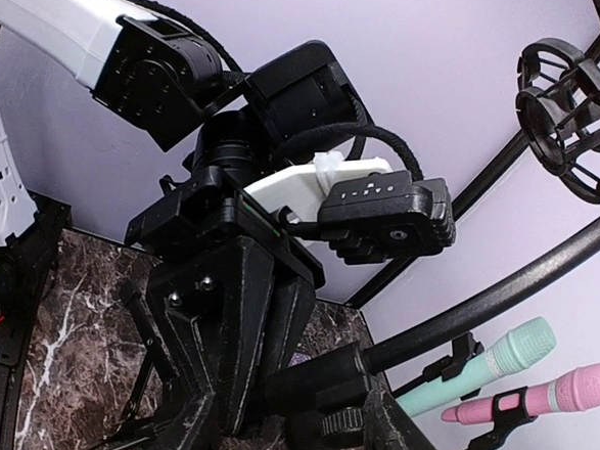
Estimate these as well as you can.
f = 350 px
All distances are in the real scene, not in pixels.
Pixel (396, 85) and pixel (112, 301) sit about 56.4cm from each other.
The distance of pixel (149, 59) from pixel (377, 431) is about 20.3cm.
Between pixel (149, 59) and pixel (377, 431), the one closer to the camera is pixel (377, 431).
